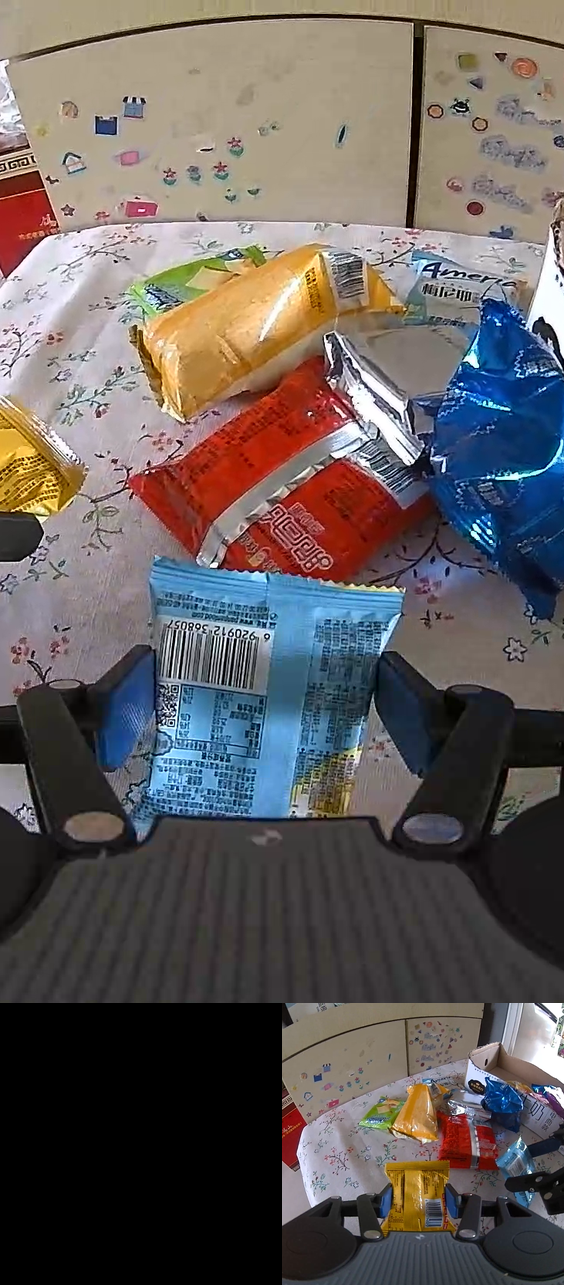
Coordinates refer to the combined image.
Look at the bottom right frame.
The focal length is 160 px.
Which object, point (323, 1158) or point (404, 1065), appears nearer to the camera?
point (323, 1158)

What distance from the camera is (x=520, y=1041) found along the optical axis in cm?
38.0

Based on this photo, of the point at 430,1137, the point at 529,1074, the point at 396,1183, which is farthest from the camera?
the point at 529,1074

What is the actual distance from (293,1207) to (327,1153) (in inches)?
17.24

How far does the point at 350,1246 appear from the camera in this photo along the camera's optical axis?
0.158ft

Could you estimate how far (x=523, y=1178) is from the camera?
13.1 centimetres

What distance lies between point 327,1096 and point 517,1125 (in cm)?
36.3

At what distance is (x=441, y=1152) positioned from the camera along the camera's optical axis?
20.9 centimetres

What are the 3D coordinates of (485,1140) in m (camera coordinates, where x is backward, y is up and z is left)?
(-0.214, 0.006, -0.088)

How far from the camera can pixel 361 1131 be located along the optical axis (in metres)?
0.263

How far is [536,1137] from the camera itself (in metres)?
0.249

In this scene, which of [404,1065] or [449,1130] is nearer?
[449,1130]

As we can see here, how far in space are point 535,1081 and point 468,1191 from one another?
372 millimetres

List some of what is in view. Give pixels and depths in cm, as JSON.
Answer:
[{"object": "dark-blue bag", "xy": [502, 1105], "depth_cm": 21.1}, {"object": "green packet", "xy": [377, 1113], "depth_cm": 26.8}, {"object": "red bag", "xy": [465, 1142], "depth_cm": 21.0}, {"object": "silver pouch", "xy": [467, 1107], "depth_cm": 23.2}, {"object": "floral-clothed bench", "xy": [334, 1154], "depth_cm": 23.0}, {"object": "yellow snack packet", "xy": [418, 1187], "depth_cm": 13.9}]

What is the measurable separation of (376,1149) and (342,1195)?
8.5 centimetres

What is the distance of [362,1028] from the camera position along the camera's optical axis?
0.746ft

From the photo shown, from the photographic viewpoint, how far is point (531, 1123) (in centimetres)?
24.8

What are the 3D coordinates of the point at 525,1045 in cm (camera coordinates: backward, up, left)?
(-40.3, 35.1, -35.9)
